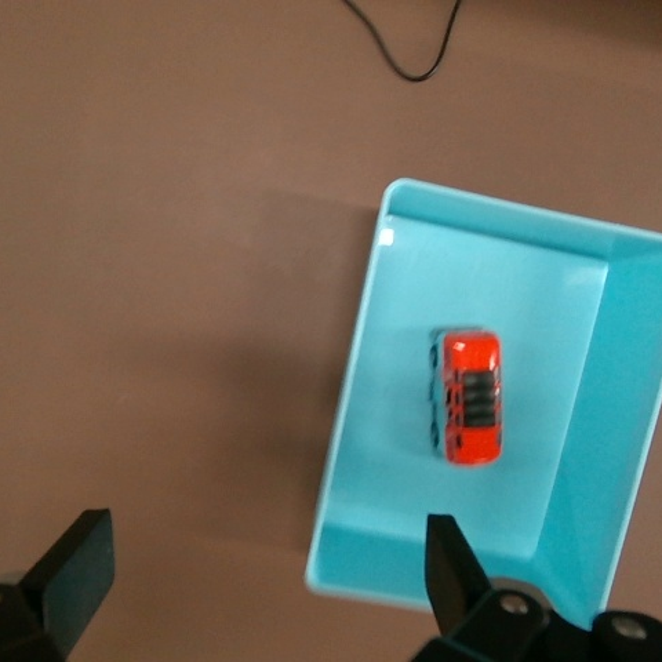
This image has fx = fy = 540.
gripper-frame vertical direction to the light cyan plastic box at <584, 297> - Up
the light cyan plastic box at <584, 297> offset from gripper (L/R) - Right 26.9 centimetres
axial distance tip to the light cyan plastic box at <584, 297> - 33.6 centimetres
